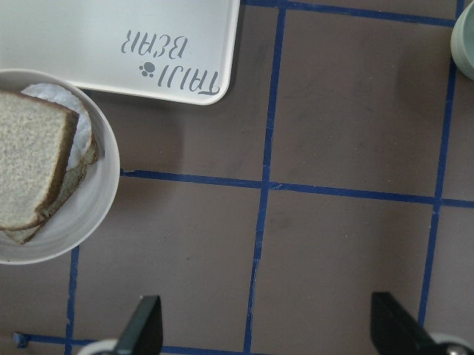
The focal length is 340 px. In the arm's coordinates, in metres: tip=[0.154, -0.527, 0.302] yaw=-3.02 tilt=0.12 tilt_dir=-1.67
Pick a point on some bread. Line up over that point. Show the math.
Bread: pixel (37, 126)
Going straight down, the gripper lands at: (242, 221)
Offset right in the picture: about -0.202 m
Offset up in the picture: about 0.113 m
Picture right, in the arm's axes = (cos(yaw), sin(yaw)) = (cos(-3.02), sin(-3.02)) = (-0.993, -0.121)
Picture up, in the arm's axes = (-sin(yaw), cos(yaw)) = (0.121, -0.993)
Move = offset right * picture right + offset up * picture up = -0.202 * (-0.993, -0.121) + 0.113 * (0.121, -0.993) = (0.214, -0.088) m
Target = tip + move = (0.154, -0.527) + (0.214, -0.088) = (0.368, -0.615) m
Length of the move = sqrt(0.214^2 + (-0.088)^2) = 0.231 m
Lined up before the move (within 0.02 m)? 0.231 >= 0.02, so no
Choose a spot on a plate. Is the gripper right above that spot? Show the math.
Plate: pixel (83, 212)
Going straight down, the gripper lands at: (242, 221)
Offset right in the picture: about -0.191 m
Offset up in the picture: about 0.021 m
Picture right, in the arm's axes = (cos(yaw), sin(yaw)) = (cos(-3.02), sin(-3.02)) = (-0.993, -0.121)
Picture up, in the arm's axes = (-sin(yaw), cos(yaw)) = (0.121, -0.993)
Move = offset right * picture right + offset up * picture up = -0.191 * (-0.993, -0.121) + 0.021 * (0.121, -0.993) = (0.192, 0.002) m
Target = tip + move = (0.154, -0.527) + (0.192, 0.002) = (0.346, -0.525) m
Length of the move = sqrt(0.192^2 + 0.002^2) = 0.192 m
Lined up (within 0.02 m)? 0.192 >= 0.02, so no
